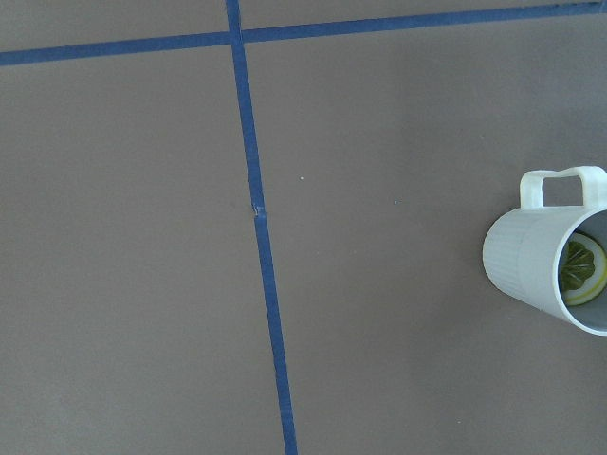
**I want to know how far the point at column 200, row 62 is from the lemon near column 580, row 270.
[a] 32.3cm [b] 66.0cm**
[a] 32.3cm

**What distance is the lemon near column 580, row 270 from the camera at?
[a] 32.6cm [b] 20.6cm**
[a] 32.6cm

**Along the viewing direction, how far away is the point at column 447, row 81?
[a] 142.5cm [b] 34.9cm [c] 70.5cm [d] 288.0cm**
[b] 34.9cm

